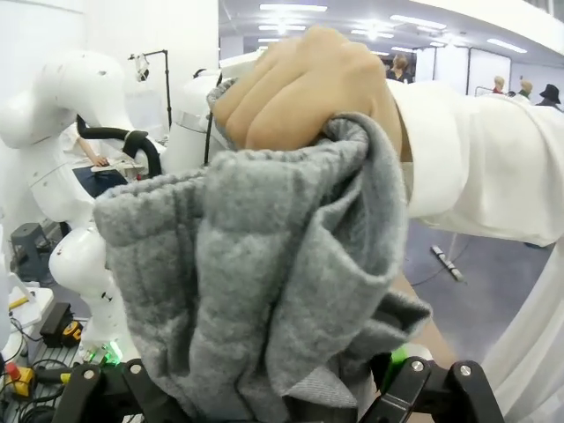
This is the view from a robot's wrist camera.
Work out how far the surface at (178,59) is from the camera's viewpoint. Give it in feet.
11.6 ft
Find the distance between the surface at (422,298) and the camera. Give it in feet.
6.6 ft
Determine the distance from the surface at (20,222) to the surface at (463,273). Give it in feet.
13.1 ft
